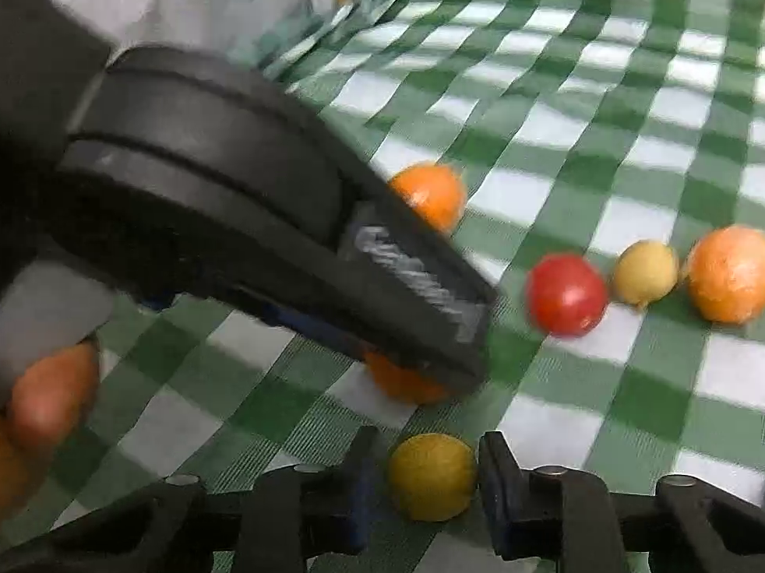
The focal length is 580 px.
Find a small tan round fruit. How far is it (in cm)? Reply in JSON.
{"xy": [646, 272], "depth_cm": 22.0}
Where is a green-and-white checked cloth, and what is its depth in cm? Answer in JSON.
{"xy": [672, 12], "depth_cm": 39.3}
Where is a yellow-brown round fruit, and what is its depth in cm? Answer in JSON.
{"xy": [430, 468], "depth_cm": 16.0}
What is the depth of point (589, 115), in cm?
31.5
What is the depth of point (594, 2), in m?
0.420
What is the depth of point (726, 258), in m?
0.204
